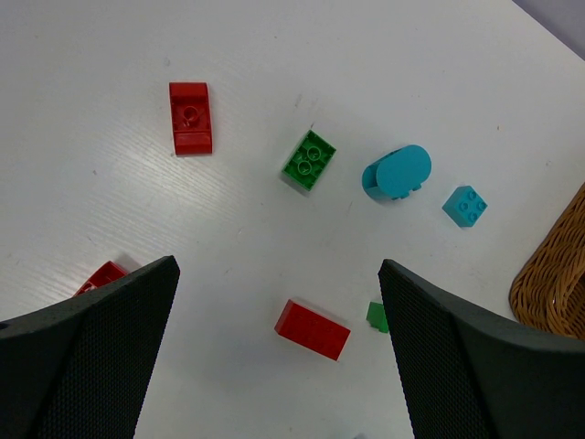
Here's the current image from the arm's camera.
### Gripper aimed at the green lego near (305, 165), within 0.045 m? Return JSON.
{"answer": false}

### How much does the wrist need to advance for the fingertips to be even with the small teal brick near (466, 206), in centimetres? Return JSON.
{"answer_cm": 17}

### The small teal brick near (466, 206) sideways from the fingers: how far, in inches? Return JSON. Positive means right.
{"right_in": 7}

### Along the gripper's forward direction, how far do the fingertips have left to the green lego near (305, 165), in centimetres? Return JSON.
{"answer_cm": 17}

